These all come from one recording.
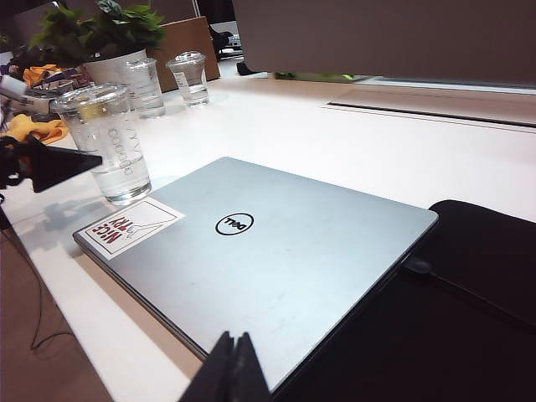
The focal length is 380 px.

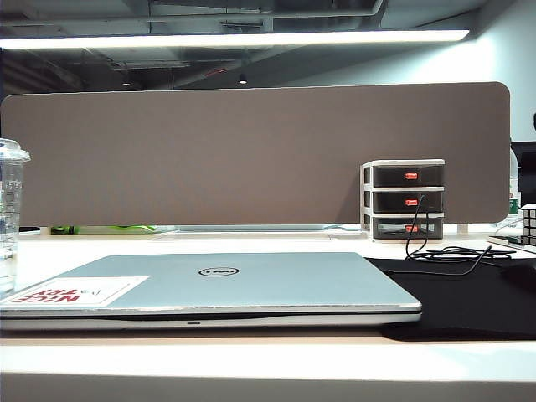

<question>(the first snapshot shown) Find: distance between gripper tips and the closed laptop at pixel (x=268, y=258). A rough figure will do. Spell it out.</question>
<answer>twenty-four centimetres</answer>
